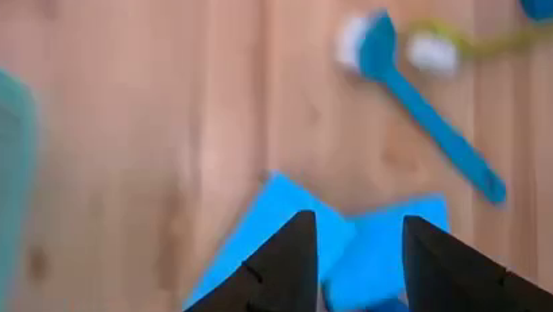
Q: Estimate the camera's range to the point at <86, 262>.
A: 256 millimeters
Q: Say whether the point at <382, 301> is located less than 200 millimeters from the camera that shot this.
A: No
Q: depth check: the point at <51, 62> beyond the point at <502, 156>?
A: No
